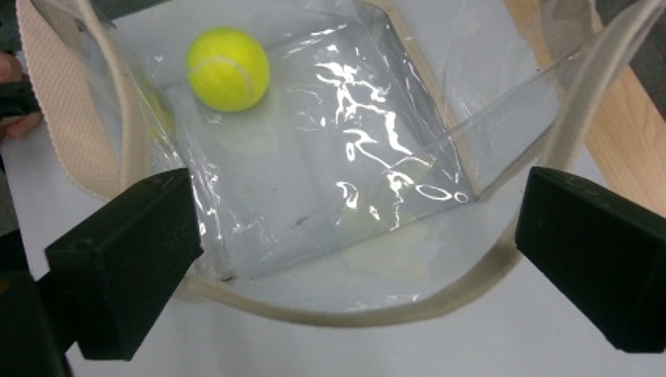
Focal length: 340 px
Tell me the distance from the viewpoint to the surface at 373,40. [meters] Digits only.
0.334
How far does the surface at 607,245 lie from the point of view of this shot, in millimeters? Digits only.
69
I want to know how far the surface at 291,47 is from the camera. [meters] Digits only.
0.333
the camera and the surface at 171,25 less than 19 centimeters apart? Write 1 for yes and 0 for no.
0
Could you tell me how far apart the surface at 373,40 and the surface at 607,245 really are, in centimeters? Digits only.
30.9
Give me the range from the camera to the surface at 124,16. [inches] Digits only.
13.2
